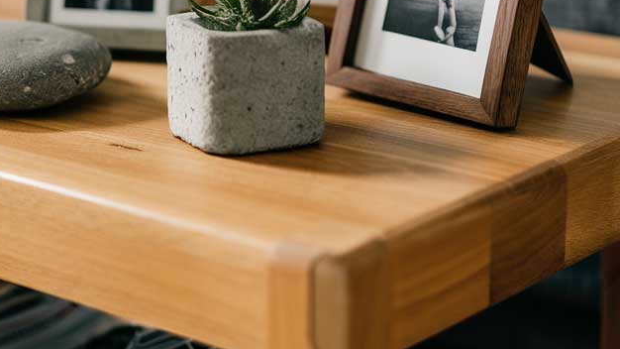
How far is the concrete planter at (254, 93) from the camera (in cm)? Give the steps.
Opposite edges: (167, 84), (324, 84)
Physical span ≈ 9.7 cm
Span in pixels = 324 − 167 = 157 px
Focal length ≈ 1290 px
Distance from the camera = focal length × physical span / span in pixels = 1290 × 9.7 / 157 = 79.7 cm
